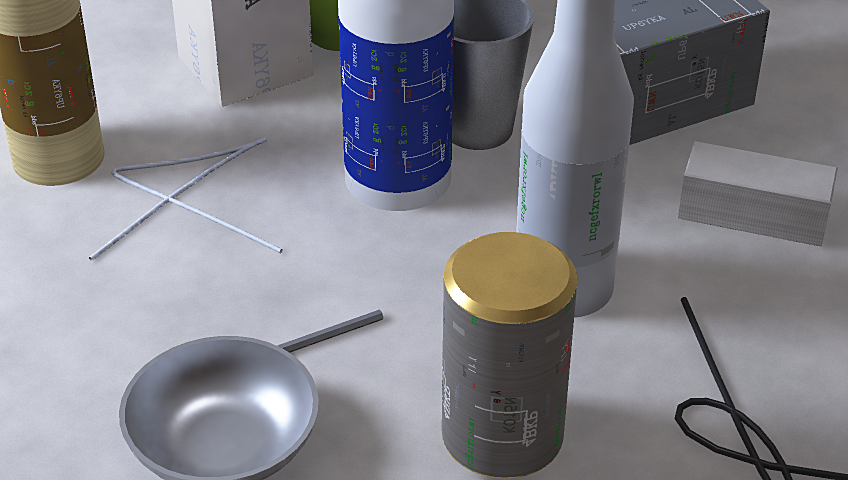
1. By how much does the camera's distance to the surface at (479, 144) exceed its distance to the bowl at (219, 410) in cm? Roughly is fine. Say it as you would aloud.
Eighteen centimetres.
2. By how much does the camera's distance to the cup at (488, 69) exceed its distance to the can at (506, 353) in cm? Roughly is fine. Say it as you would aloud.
Twenty-three centimetres.
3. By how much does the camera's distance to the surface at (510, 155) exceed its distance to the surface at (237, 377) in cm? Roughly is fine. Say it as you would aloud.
Seventeen centimetres.
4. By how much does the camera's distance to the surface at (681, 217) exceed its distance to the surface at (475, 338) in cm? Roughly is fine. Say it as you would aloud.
Twenty-two centimetres.
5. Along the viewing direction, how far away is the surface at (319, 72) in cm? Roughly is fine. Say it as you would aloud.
One hundred thirteen centimetres.
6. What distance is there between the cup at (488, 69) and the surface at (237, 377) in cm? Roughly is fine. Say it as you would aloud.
Twenty-six centimetres.
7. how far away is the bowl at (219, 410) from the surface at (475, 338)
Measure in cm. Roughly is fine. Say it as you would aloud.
Seventeen centimetres.
